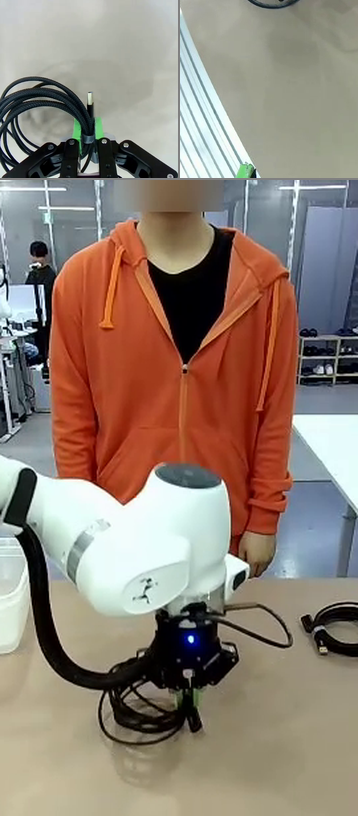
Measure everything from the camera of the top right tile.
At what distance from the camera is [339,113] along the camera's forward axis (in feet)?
1.331

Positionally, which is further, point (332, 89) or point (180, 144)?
point (180, 144)

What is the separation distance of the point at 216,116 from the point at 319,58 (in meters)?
0.310

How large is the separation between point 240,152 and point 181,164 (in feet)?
0.567

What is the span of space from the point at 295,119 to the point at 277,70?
0.290ft

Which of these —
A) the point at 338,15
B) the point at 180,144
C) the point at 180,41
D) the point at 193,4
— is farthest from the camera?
the point at 180,41

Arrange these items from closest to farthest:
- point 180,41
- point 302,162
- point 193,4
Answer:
point 302,162 → point 193,4 → point 180,41

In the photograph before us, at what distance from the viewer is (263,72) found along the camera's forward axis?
45.5cm

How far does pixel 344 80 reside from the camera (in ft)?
1.355

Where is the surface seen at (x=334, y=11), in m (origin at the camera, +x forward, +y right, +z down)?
(0.439, 0.112, -0.138)

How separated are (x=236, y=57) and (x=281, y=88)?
0.342 ft

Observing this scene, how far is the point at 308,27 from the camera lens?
447 mm

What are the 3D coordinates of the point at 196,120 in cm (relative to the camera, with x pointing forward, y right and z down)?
(64.2, -18.5, 7.7)

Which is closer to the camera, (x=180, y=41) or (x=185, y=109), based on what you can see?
(x=185, y=109)

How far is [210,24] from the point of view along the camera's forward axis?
506mm

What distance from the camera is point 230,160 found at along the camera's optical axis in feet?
1.958

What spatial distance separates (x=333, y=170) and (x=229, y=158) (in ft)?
0.937

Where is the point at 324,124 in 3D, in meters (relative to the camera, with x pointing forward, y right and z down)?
(0.410, 0.088, 0.057)

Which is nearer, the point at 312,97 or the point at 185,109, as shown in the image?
the point at 312,97

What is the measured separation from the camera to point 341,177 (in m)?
0.387

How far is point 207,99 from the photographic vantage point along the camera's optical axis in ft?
2.102

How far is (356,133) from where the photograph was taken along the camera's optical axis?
1.288 feet

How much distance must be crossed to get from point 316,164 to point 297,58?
0.179m
